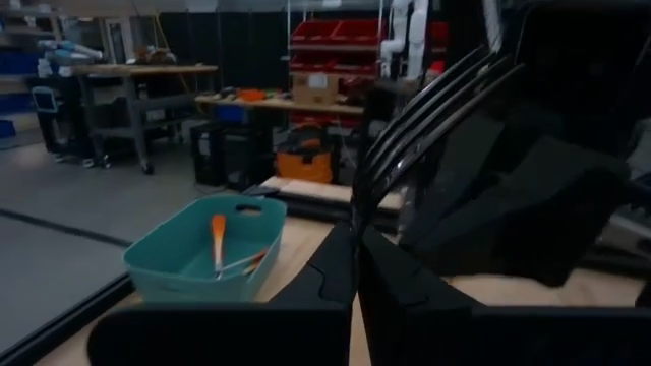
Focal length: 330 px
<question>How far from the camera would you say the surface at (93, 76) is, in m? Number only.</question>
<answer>3.113</answer>
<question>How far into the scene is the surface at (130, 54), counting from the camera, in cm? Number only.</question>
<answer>342.5</answer>
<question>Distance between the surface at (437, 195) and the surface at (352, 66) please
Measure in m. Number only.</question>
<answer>3.396</answer>
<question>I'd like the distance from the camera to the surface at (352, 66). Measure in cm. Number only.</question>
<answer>329.2</answer>
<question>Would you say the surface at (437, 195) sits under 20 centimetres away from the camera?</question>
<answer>Yes</answer>
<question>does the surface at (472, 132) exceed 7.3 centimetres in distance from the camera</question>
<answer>Yes</answer>
